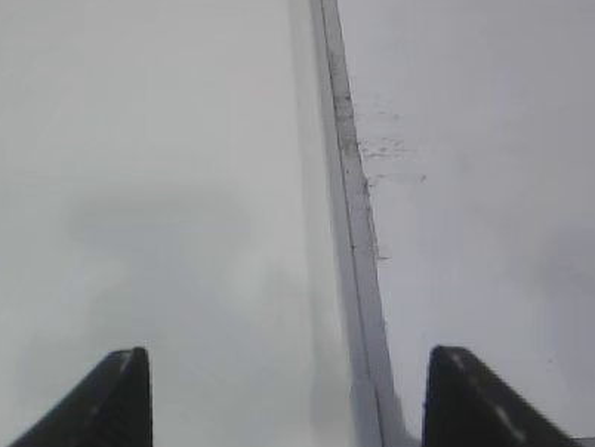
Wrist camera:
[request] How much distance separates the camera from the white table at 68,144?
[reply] 44 cm
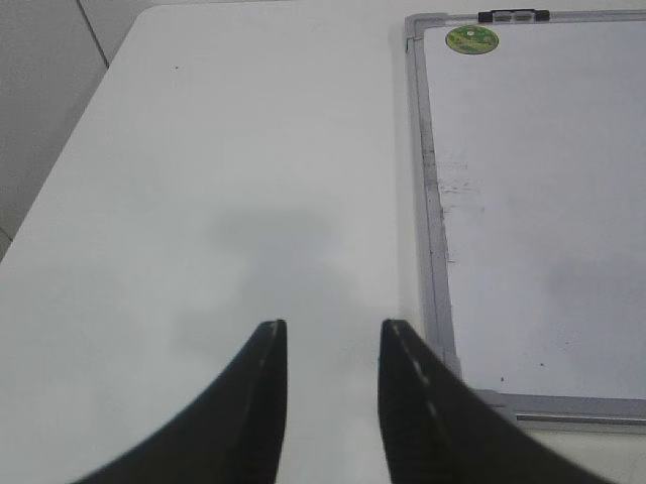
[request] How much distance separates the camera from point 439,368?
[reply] 9 cm
